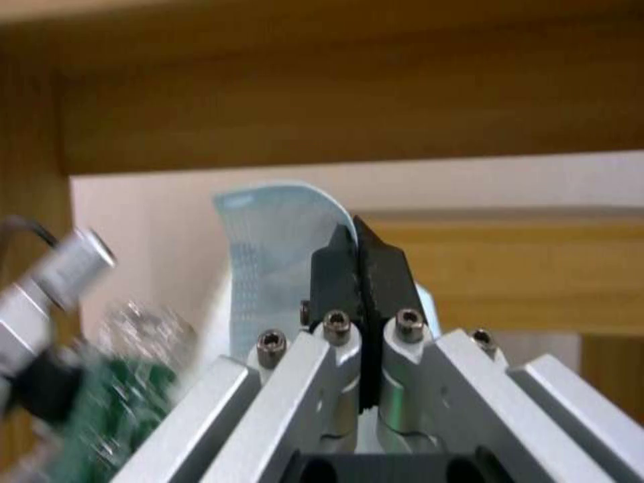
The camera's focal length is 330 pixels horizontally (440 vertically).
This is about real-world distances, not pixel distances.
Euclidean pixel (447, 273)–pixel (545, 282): 0.092 metres
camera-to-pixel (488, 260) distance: 0.313 metres
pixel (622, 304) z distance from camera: 0.303 metres
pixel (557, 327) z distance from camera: 0.311 metres
